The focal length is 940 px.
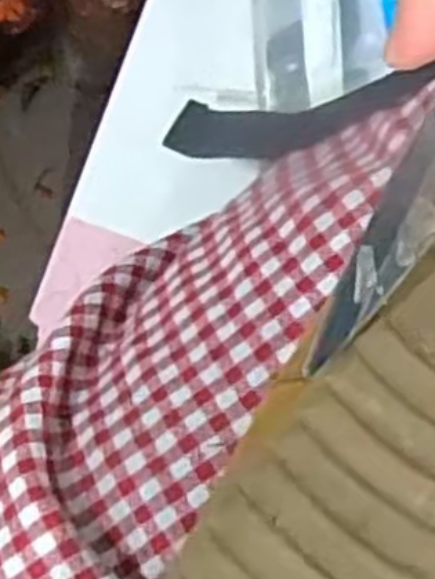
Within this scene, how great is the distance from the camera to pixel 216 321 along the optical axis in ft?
1.095

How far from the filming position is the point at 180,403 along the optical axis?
322 mm

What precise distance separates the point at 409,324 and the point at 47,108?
67.0 cm

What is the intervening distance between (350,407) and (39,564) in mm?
119

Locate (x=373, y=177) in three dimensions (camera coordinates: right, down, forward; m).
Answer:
(0.053, -0.039, 0.330)

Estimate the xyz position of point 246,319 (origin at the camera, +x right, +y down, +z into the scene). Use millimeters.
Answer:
(9, 10, 328)

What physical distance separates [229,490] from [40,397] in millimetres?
107

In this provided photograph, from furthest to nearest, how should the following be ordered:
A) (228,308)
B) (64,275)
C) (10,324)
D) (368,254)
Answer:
(10,324) → (64,275) → (228,308) → (368,254)

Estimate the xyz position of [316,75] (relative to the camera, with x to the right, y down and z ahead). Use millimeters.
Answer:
(47, -102, 449)

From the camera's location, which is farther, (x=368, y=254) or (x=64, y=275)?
(x=64, y=275)

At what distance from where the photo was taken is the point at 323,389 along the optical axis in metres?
0.250

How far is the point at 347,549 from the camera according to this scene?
238 mm

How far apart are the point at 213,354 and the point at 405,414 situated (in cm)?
9.4

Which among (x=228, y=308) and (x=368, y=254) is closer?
(x=368, y=254)

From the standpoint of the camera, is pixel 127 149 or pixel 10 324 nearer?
pixel 127 149

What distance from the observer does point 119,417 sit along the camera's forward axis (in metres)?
0.329

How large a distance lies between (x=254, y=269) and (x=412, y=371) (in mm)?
100

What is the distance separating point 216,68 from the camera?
1.706 feet

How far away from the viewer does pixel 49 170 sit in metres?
0.869

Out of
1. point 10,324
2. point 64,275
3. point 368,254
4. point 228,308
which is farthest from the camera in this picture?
point 10,324

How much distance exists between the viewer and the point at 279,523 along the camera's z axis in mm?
242

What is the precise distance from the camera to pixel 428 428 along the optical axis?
24.3cm

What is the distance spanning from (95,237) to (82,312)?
0.409ft
